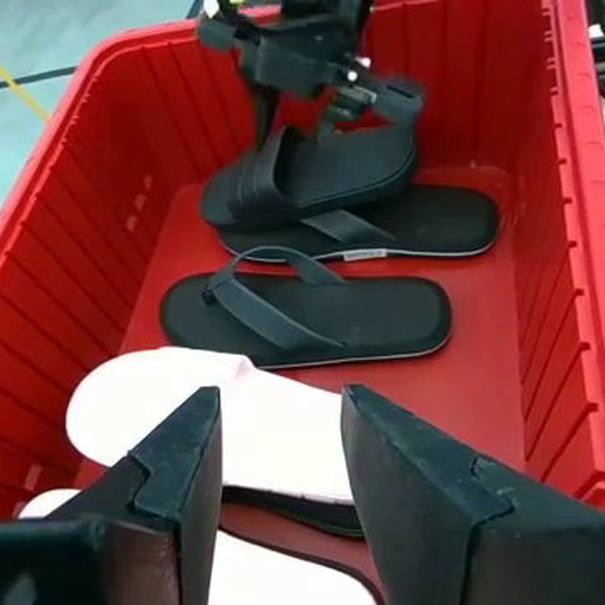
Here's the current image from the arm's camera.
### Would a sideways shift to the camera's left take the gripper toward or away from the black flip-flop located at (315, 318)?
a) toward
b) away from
b

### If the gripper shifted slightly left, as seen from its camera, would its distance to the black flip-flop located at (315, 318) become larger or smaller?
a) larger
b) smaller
a

